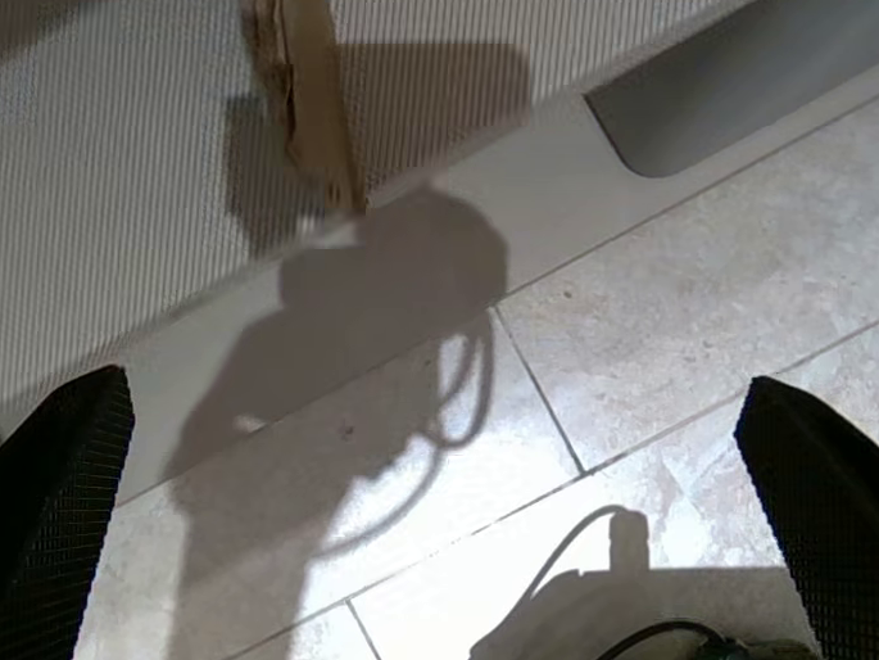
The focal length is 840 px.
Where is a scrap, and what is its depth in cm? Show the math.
Position in the image: (302, 78)
Opposite edges: (261, 95), (340, 79)
Apparent size = √((340 − 261)² + (95 − 79)²) = 81 px
Actual size ≈ 1.6 cm
Depth = focal length × actual size ÷ apparent size = 840 × 1.6 ÷ 81 = 16.6 cm
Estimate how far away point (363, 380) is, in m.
0.567
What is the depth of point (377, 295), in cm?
55.0
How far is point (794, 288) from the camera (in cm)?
57.0
